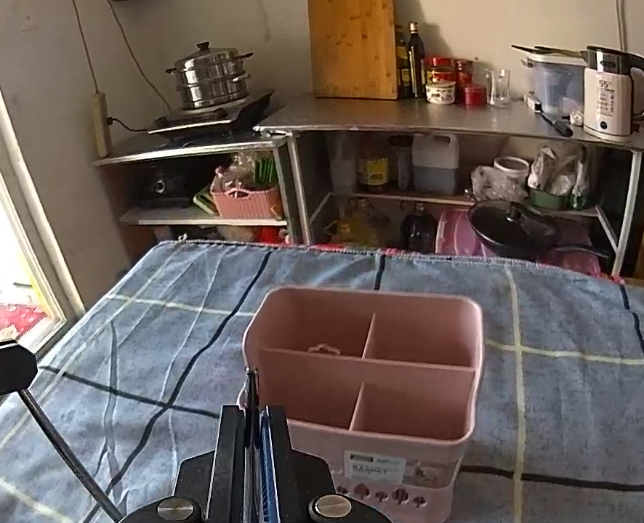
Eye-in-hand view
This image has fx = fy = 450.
### Can you tell if the spot at (410, 72) is closer to the camera than the spot at (406, 122)? (Y/N)
N

### Tell me the distance between the camera and the spot at (182, 67). Answer in a sentence.
From the lens, the spot at (182, 67) is about 1.36 metres away.

### camera to the spot at (192, 152) distance pls
Answer in a sentence.
The camera depth at the spot at (192, 152) is 1.34 metres.

### As seen in the photo, which lies farther from the camera: the spot at (621, 195) or the spot at (23, 309)? Answer in a sentence.
Ranking the spot at (621, 195) and the spot at (23, 309) by depth, the farther comes out as the spot at (23, 309).

### Can you tell how far the spot at (567, 16) is from the camera? Answer in a sentence.
The spot at (567, 16) lies at roughly 1.20 metres from the camera.

### If I drew a straight line from the spot at (23, 309) to the spot at (192, 152), how long would it be? Answer in a sentence.
In the real scene, the spot at (23, 309) and the spot at (192, 152) are separated by 1.34 metres, point to point.

